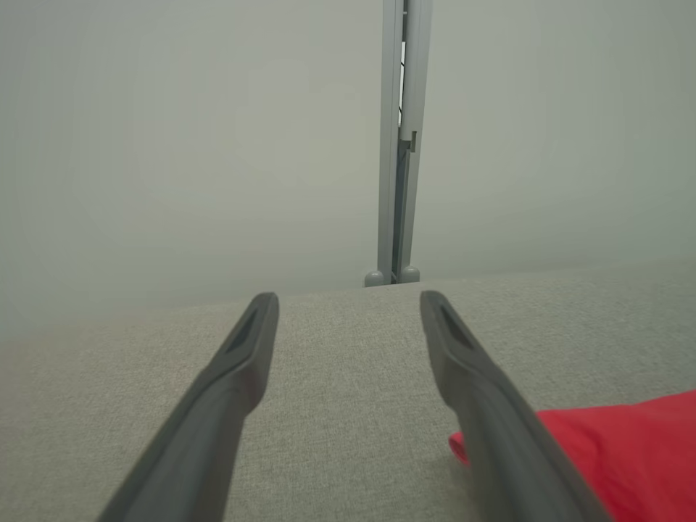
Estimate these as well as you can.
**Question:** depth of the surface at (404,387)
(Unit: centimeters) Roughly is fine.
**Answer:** 26cm

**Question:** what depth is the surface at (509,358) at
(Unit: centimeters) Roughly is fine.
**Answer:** 28cm

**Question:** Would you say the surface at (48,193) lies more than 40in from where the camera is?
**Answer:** no

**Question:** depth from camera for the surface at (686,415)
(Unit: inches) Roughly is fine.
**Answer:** 8in

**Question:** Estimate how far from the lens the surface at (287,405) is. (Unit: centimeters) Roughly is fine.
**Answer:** 25cm

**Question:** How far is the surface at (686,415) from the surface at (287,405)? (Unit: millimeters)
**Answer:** 252mm

